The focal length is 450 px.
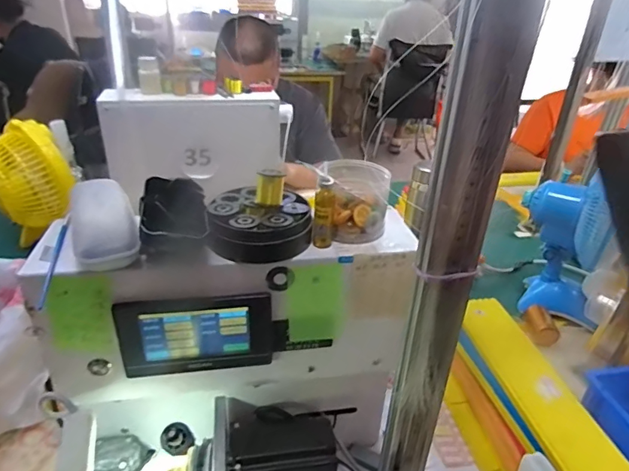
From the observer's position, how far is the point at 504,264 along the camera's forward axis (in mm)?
1017

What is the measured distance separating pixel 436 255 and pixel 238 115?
74.0 centimetres

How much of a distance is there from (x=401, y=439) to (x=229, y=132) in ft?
2.426

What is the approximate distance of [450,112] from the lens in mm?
264

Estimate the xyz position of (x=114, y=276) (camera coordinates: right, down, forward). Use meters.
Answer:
(-0.171, 0.035, 0.382)

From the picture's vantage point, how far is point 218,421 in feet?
1.363

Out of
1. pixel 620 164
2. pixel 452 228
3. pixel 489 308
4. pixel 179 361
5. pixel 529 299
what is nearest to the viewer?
pixel 620 164

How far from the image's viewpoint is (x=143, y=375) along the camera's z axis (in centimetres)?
43.9

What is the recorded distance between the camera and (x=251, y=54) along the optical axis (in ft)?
4.212

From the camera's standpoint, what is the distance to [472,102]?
256mm

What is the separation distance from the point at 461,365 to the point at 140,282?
520mm

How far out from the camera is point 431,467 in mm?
597

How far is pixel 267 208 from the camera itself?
41.2cm

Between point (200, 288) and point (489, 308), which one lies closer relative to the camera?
point (200, 288)

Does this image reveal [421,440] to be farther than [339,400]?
No

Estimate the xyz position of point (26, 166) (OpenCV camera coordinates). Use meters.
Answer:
(-0.689, -0.165, 1.070)

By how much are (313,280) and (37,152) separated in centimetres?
95.9

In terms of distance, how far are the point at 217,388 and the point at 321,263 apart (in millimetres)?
187

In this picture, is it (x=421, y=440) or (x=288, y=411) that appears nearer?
(x=421, y=440)

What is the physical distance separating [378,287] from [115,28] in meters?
0.904

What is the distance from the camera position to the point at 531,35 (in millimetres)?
245

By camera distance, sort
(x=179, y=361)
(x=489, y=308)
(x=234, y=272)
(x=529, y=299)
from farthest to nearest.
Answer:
(x=529, y=299), (x=489, y=308), (x=179, y=361), (x=234, y=272)

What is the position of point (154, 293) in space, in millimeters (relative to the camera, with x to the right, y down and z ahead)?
(-141, 52, 396)
